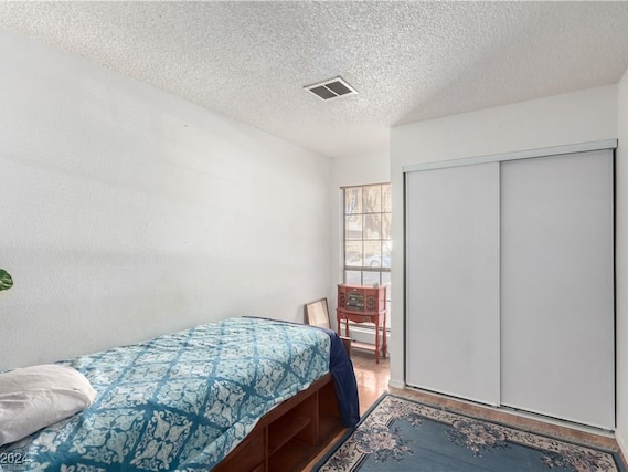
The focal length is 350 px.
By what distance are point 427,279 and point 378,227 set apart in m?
1.48

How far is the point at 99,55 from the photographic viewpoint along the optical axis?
217 centimetres

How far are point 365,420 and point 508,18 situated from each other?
9.00 ft

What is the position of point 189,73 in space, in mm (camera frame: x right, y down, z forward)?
(-851, -1110, 2387)

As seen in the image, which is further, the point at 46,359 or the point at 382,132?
the point at 382,132

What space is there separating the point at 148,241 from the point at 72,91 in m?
1.05

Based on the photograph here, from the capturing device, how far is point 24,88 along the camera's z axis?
6.46 ft

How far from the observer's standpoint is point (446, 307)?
120 inches

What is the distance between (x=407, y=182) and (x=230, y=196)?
167 cm

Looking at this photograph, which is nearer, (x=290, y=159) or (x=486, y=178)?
(x=486, y=178)

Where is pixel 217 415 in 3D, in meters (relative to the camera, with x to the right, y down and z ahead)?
(-0.47, 0.87, 1.70)

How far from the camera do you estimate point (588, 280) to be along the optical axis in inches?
98.4

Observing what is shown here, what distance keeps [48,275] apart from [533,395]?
348 cm

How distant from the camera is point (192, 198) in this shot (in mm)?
2874

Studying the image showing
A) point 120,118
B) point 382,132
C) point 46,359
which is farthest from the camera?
point 382,132

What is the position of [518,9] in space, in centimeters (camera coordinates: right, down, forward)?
(100, -111, 168)

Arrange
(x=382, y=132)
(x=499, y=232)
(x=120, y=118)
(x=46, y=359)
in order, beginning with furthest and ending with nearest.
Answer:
(x=382, y=132) → (x=499, y=232) → (x=120, y=118) → (x=46, y=359)

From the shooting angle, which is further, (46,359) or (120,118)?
(120,118)

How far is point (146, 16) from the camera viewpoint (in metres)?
1.79

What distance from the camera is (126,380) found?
5.66 feet

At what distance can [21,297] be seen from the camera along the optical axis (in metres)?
1.93

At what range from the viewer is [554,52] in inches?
80.9

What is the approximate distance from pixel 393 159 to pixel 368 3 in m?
1.81
